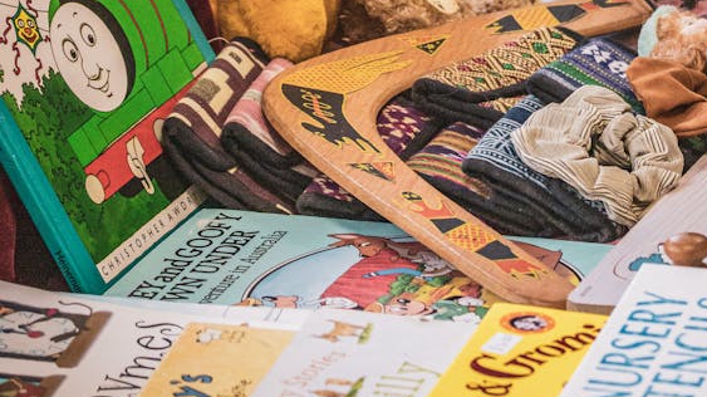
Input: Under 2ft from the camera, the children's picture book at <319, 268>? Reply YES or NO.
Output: NO
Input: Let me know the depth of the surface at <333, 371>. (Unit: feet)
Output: 4.1
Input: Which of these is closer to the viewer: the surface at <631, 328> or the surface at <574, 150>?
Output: surface at <631, 328>
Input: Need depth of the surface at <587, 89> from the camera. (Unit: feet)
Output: 5.0
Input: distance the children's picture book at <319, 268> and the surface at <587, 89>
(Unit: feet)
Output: 0.7
